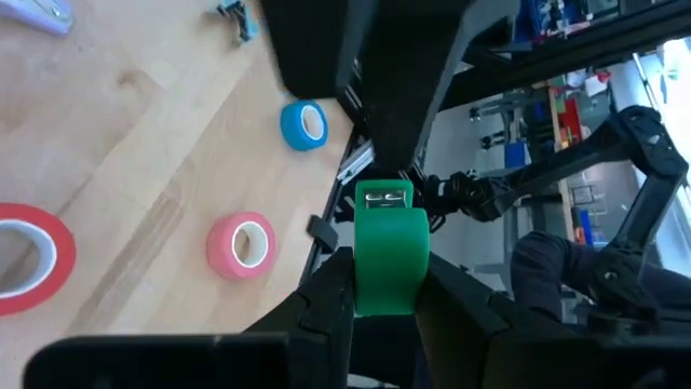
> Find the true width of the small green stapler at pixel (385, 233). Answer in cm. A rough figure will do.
2 centimeters
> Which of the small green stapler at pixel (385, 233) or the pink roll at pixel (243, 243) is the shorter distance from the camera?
the small green stapler
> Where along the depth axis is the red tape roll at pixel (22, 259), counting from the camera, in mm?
210 millimeters
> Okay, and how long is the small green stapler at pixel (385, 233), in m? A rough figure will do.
0.04 meters
